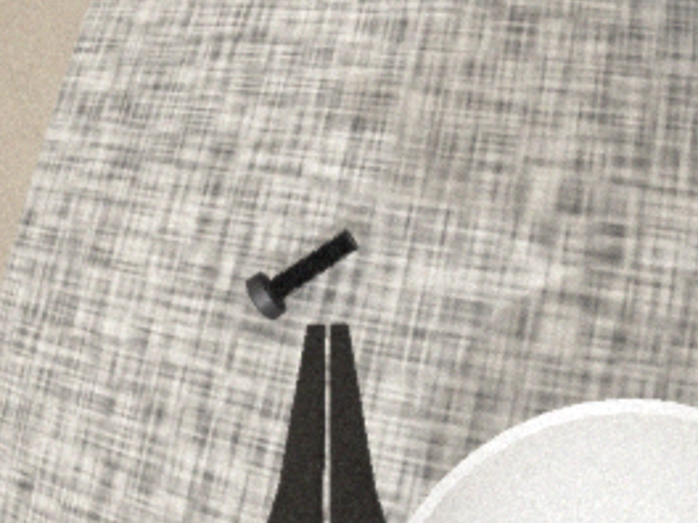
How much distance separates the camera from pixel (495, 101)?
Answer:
Approximately 24.2 cm
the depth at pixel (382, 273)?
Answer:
Approximately 24.1 cm
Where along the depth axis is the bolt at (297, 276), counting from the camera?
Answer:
Approximately 23.9 cm
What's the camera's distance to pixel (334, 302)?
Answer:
Approximately 24.4 cm
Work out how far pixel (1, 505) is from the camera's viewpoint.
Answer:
Approximately 26.5 cm
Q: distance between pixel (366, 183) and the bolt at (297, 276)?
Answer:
Approximately 3.8 cm
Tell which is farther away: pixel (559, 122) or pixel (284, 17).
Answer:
Pixel (284, 17)
